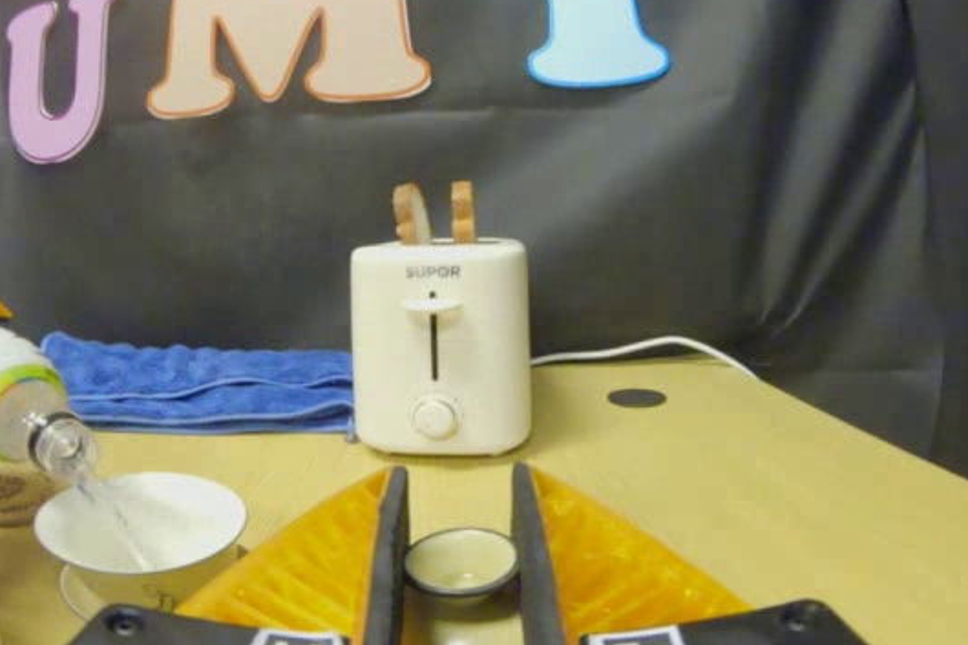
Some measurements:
(1) Estimate the toaster's real width, not how big it looks in the image.
Solution: roughly 13.3 centimeters
(2) Say the depth of the wooden table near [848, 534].
Solution: Roughly 24.6 centimeters.
(3) Tell me which of the toaster and the blue towel sits nearer to the lens.
Solution: The toaster, I think.
